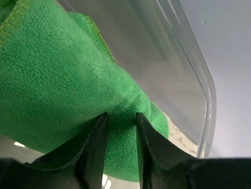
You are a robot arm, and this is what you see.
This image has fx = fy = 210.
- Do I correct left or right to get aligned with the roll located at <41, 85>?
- left
